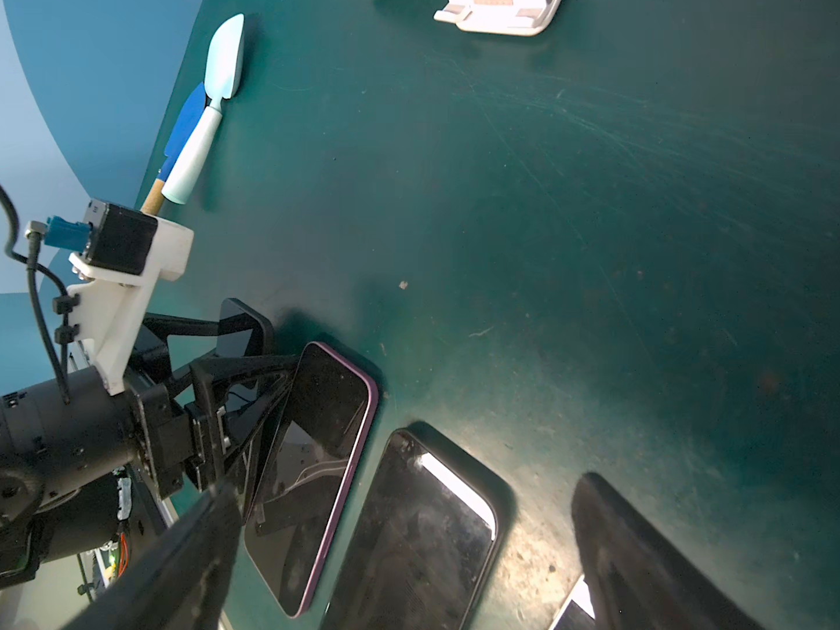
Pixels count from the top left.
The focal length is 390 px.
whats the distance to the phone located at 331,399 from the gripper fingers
The phone located at 331,399 is 164 millimeters away.
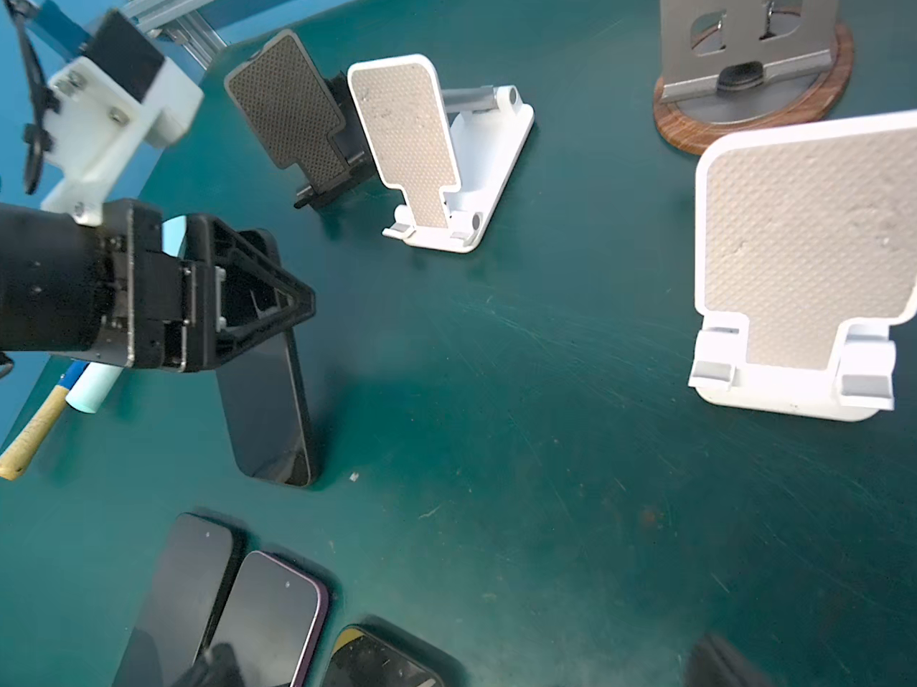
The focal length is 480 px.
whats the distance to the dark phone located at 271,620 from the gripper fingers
The dark phone located at 271,620 is 220 millimeters away.
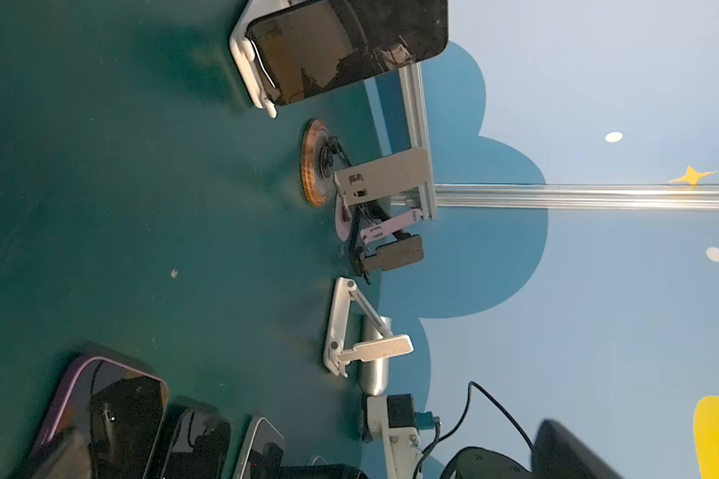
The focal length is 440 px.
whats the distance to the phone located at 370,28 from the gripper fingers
The phone located at 370,28 is 267 millimeters away.
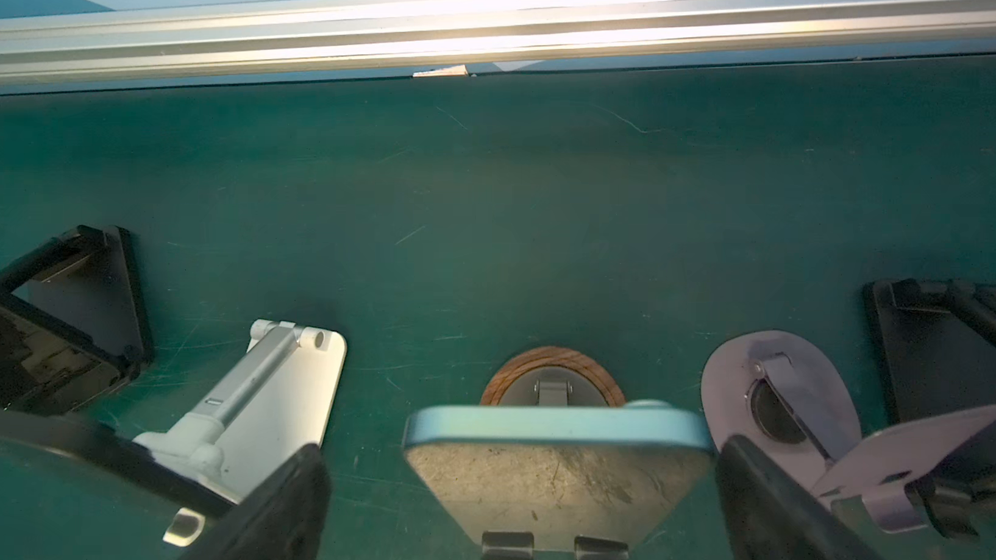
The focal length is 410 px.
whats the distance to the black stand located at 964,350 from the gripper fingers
The black stand located at 964,350 is 298 millimeters away.
